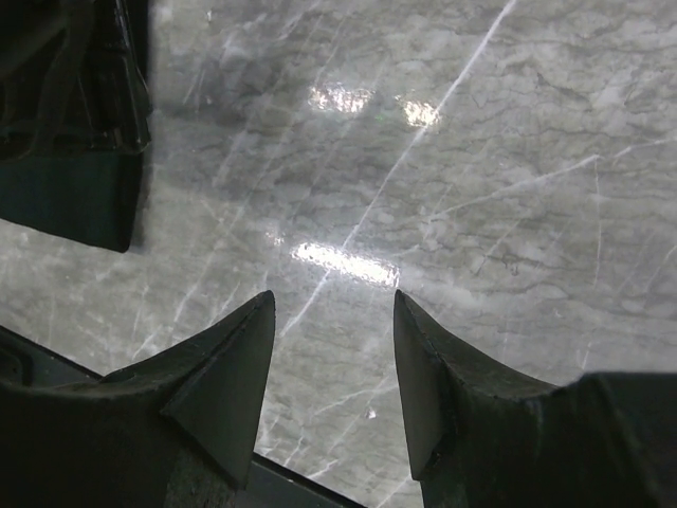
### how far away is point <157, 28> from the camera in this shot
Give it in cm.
29.8 cm

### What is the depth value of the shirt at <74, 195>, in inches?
12.9 in

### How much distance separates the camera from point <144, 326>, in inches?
13.7 in

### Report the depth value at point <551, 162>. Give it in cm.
22.2 cm

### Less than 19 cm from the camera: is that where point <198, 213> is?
Nope

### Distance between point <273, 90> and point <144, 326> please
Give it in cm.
22.1 cm

